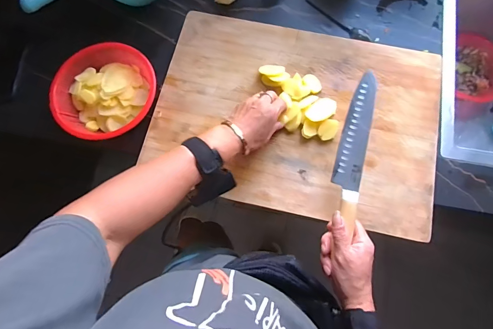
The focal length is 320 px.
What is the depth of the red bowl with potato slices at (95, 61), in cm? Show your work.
Edge pixels: (49, 91), (156, 91)
True size ≈ 19.2 cm
Size in the image = 156 − 49 = 107 px
Depth = focal length × true size ÷ size in the image = 320 × 19.2 ÷ 107 = 57.4 cm
